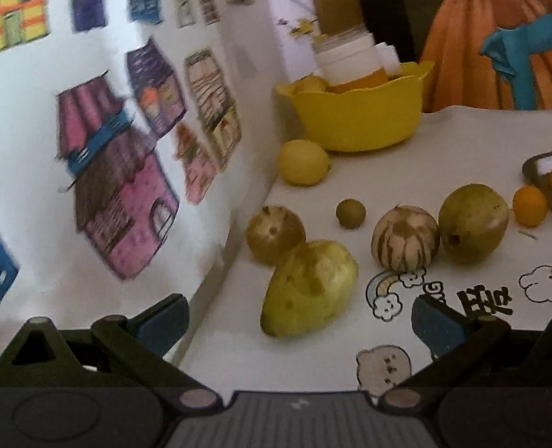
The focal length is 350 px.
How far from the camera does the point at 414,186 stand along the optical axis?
35.1cm

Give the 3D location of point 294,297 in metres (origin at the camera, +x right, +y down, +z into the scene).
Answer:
(0.011, 0.044, 0.206)

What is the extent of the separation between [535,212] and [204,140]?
281 mm

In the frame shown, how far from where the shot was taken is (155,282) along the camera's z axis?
204 millimetres

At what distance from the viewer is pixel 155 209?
212 mm

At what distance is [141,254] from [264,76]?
1.060 ft

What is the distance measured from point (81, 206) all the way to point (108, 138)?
0.044 m

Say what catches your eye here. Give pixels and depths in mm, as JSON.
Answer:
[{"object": "yellow bowl", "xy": [358, 118], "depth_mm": 395}, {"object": "brownish round fruit", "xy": [275, 234], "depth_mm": 283}, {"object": "white printed tablecloth", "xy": [462, 132], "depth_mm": 434}, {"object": "lemon", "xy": [304, 162], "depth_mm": 391}, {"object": "small round green fruit", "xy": [350, 212], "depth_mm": 310}, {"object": "yellow-green mango", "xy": [309, 295], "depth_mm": 204}]

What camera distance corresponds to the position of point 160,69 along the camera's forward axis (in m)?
0.221

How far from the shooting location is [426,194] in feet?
1.082

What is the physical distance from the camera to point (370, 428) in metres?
0.051

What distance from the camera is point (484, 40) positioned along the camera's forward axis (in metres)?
0.603

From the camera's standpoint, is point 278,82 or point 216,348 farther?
point 278,82

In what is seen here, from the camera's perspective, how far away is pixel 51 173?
5.58 inches

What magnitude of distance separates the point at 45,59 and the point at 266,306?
0.626 feet

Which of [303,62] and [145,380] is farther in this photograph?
[303,62]

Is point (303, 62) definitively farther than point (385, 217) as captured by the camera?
Yes

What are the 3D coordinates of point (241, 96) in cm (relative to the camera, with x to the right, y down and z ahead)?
(-3.9, -13.7, 35.7)
